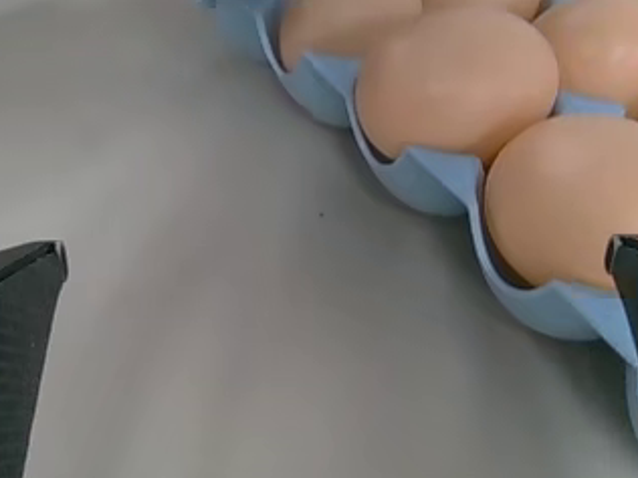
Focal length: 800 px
Between the spot at <410, 430> and the spot at <245, 156>, the object deeper in the scene is the spot at <245, 156>.
From the viewpoint of this photo, the spot at <180, 430> is 15.7 cm away.
From the viewpoint of this photo, the spot at <208, 309> is 18.1 cm away.
From where the picture was taken, the spot at <200, 424> is about 15.8 cm away.
Of the spot at <178, 432> and the spot at <402, 97>, the one farther from the camera is the spot at <402, 97>.
